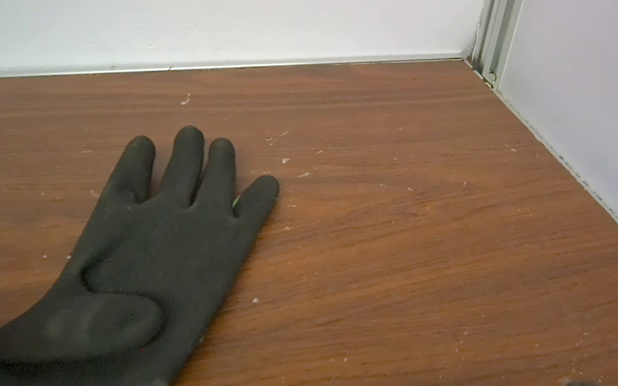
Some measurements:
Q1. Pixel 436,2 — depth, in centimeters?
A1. Around 45.6 cm.

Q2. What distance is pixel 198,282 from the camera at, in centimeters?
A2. Around 23.1 cm.

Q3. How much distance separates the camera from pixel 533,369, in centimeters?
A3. Around 20.7 cm.

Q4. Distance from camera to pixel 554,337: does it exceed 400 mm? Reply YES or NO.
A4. NO.

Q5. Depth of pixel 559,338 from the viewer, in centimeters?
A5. Around 22.0 cm.

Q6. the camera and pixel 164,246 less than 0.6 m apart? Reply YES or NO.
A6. YES.

